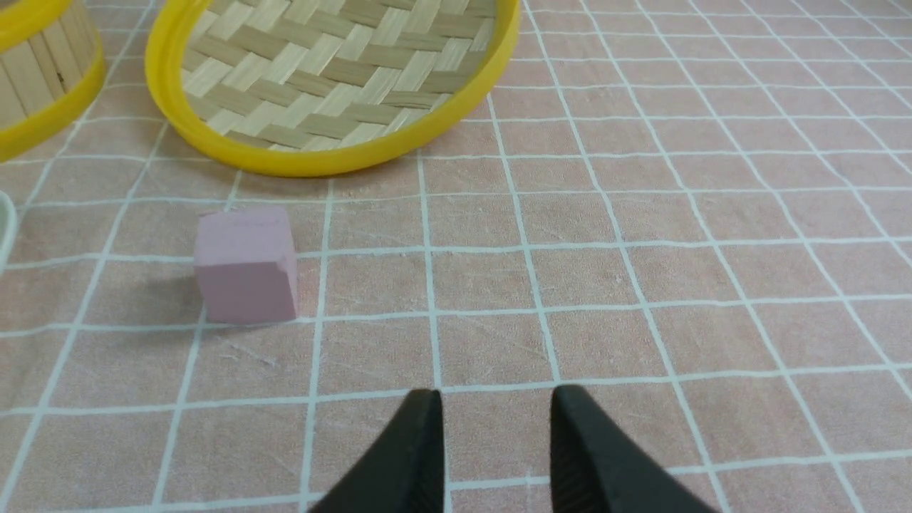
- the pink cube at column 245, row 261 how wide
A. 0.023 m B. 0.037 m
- B
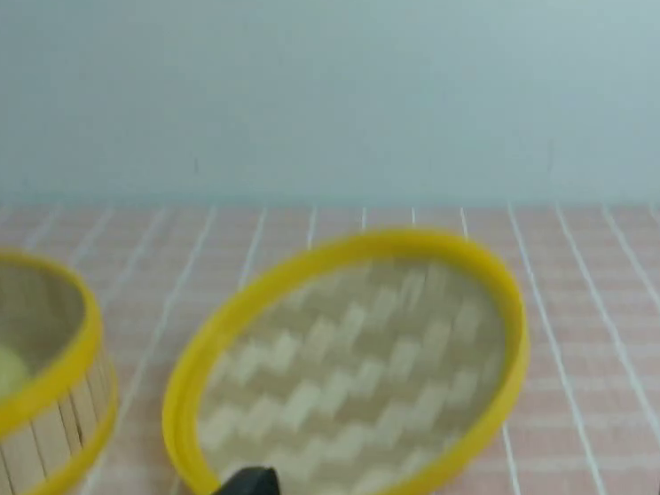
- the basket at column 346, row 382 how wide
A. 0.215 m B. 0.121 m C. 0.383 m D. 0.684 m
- A
